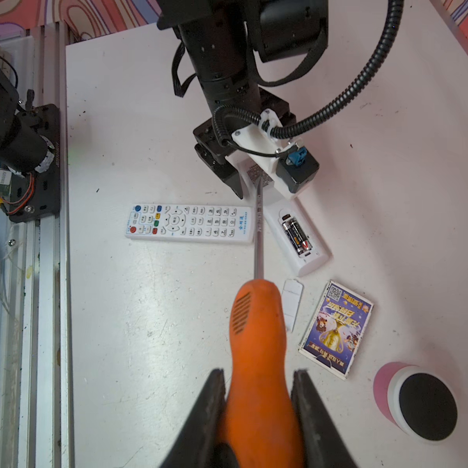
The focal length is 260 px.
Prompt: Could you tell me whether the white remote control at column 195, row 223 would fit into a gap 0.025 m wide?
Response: Nope

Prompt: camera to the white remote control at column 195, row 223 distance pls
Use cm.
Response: 36.0 cm

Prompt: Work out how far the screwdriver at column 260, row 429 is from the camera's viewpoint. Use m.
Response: 0.066 m

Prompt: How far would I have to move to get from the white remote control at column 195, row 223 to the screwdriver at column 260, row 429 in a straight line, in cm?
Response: 31.2 cm

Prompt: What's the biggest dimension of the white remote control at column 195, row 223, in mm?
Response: 181 mm

